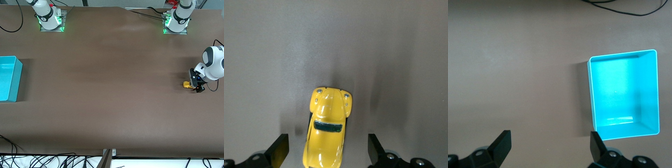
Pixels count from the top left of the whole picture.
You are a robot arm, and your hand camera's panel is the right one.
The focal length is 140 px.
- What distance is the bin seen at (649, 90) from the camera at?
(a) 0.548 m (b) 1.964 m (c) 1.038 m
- a
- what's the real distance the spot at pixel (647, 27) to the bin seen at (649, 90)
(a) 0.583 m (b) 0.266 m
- b
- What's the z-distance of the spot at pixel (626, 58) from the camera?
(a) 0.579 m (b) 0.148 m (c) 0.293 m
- a
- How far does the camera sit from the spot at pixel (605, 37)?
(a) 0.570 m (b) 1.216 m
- a
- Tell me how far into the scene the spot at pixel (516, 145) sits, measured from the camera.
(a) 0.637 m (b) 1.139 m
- a
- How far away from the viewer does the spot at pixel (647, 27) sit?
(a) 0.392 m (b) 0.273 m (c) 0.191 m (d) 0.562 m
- d
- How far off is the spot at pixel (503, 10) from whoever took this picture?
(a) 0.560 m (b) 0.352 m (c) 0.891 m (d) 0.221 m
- a
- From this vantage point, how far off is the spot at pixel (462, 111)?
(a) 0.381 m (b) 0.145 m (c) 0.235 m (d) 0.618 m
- d
